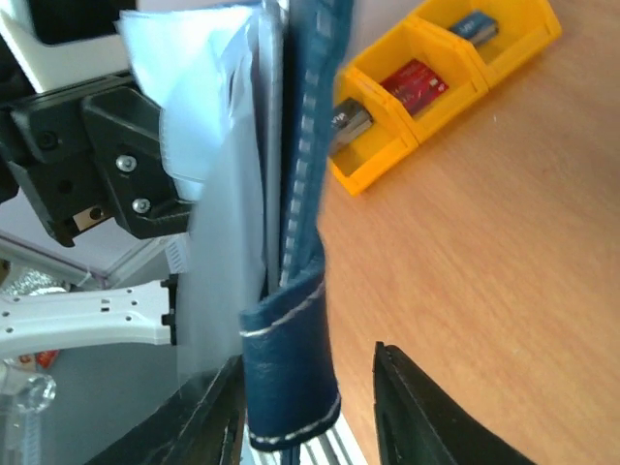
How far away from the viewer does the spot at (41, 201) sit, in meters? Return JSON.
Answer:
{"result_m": 0.16}
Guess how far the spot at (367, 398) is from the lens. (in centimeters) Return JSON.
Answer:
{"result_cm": 44}
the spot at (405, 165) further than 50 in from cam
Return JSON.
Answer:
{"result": false}
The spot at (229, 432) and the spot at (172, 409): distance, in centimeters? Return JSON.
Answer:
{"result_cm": 3}
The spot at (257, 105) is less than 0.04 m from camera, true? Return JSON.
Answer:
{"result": false}
